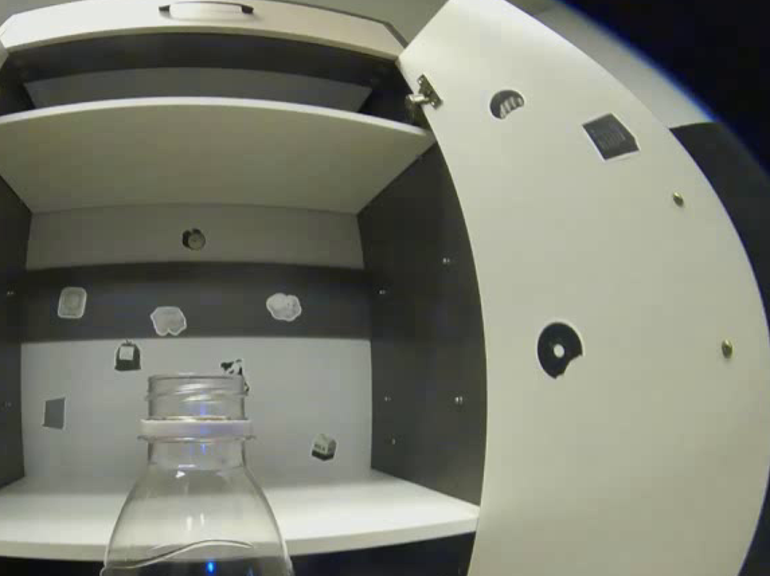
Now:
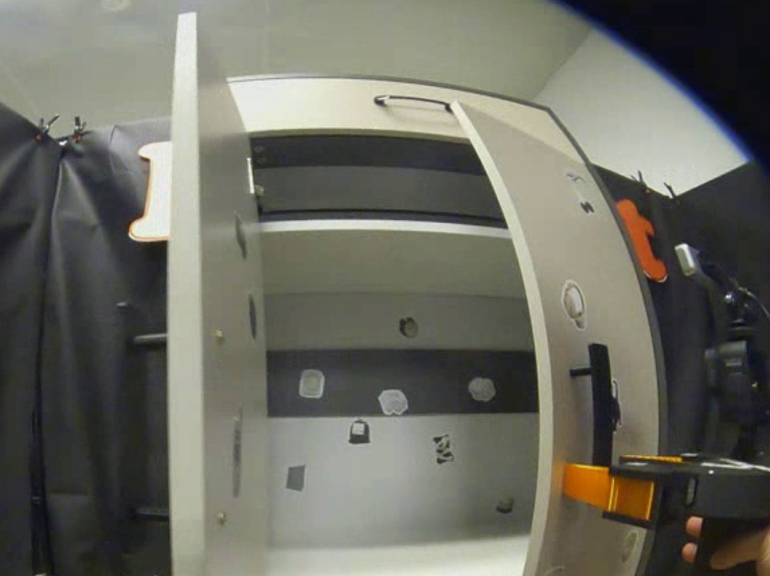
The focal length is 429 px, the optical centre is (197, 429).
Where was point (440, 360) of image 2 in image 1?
[233, 275]
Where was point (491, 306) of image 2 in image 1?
[298, 217]
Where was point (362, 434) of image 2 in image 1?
[131, 359]
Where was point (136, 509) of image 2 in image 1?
out of view
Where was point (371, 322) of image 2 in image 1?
[148, 235]
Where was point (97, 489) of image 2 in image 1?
out of view
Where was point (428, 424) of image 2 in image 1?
[214, 348]
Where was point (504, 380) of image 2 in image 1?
[313, 298]
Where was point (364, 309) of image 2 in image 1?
[142, 221]
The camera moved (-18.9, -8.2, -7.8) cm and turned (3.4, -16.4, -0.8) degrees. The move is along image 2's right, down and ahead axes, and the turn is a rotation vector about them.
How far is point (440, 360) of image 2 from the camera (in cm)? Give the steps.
In image 1: (233, 275)
Lens distortion: too large to triangulate
Depth: about 61.7 cm
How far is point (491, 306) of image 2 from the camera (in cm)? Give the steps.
In image 1: (298, 217)
Lens distortion: too large to triangulate
Depth: about 59.0 cm
